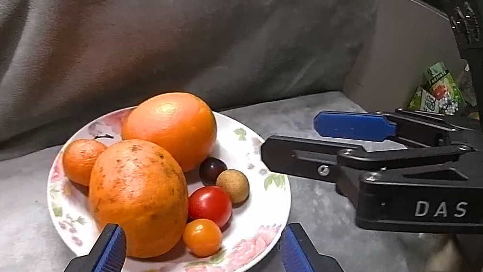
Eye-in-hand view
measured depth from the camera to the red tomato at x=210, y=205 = 20 cm
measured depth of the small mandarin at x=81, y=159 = 19 cm
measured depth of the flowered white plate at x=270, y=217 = 20 cm
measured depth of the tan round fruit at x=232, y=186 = 22 cm
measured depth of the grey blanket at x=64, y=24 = 20 cm
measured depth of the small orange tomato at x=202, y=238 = 18 cm
